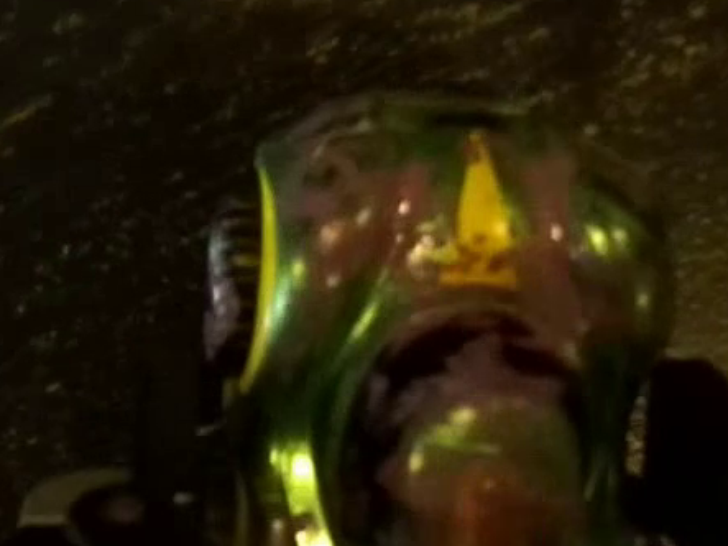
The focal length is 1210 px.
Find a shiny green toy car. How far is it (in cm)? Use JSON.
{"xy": [437, 283], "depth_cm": 14.2}
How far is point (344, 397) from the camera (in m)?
0.143
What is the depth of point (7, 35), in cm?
19.4
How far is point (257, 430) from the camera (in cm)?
14.7
